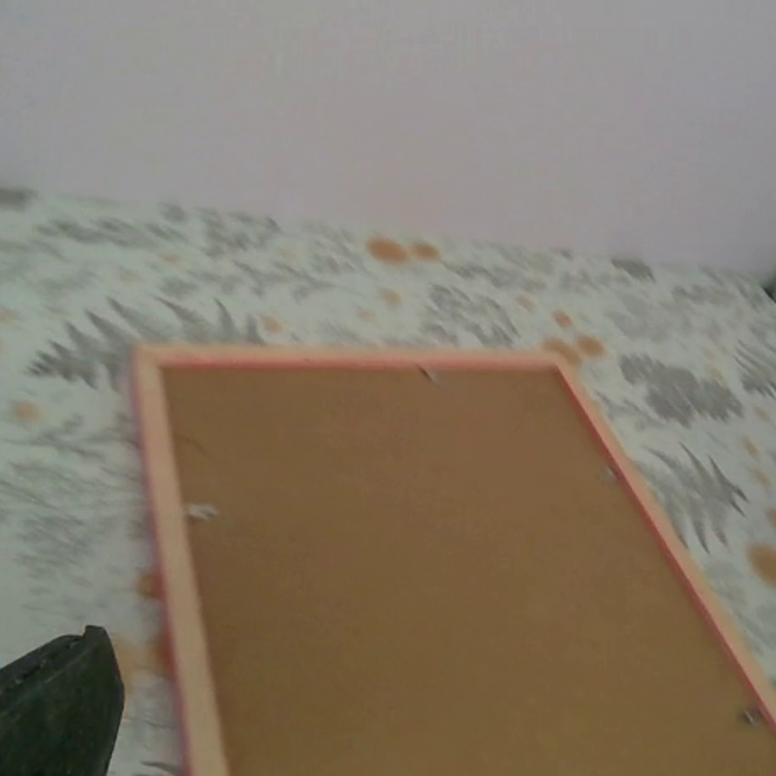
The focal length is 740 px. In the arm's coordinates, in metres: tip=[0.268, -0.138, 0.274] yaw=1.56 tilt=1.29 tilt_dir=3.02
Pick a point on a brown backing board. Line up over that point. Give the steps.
Brown backing board: at (453, 651)
Going straight down, the gripper lands: below the image
Gap right in the image ≈ 0.098 m
Gap up in the image ≈ 0.154 m
Image right, in the arm's axes = (cos(yaw), sin(yaw)) = (cos(1.56), sin(1.56)) = (0.011, 1.000)
Image up, in the arm's axes = (-sin(yaw), cos(yaw)) = (-1.000, 0.011)
Move = gap right · image right + gap up · image up = 0.098 · (0.011, 1.000) + 0.154 · (-1.000, 0.011) = (-0.153, 0.100) m
Target = tip + move = (0.268, -0.138) + (-0.153, 0.100) = (0.115, -0.038) m
Length of the move = √((-0.153)² + 0.100²) = 0.183 m
Lined up before moving (within 0.02 m)? 0.183 ≥ 0.02, so no
